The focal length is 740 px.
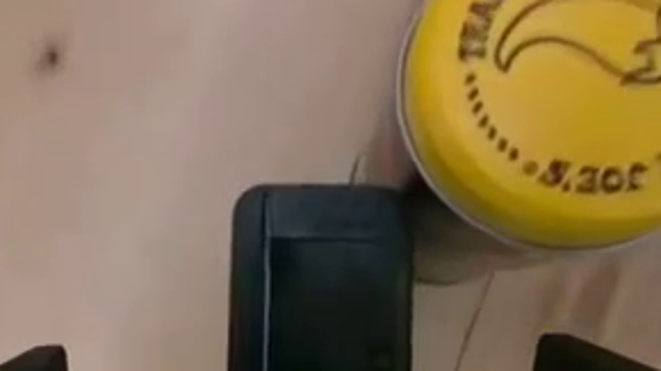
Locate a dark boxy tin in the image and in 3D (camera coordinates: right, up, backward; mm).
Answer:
(320, 356), at (-2, -29, -122)

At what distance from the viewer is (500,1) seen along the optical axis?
0.357ft

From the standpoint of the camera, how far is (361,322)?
0.124m

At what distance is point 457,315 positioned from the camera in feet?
0.683

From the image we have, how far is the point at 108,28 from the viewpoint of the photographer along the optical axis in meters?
0.215

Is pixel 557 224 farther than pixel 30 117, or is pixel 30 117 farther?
pixel 30 117

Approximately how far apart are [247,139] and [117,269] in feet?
0.172

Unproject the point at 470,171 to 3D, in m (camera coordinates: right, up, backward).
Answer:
(0.019, 0.002, -0.105)

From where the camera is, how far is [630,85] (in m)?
0.105

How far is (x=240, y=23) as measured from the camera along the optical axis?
0.717 feet

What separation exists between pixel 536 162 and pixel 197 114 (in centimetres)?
12.8

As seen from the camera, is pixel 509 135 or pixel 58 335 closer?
pixel 509 135

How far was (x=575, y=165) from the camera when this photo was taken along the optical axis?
104 mm

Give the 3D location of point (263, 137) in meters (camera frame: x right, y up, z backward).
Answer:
(-0.020, 0.013, -0.213)

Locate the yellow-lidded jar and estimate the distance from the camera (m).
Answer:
(586, 71), 0.106 m

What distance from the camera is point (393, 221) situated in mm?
128

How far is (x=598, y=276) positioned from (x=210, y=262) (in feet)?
0.352

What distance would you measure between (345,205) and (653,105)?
4.8 cm
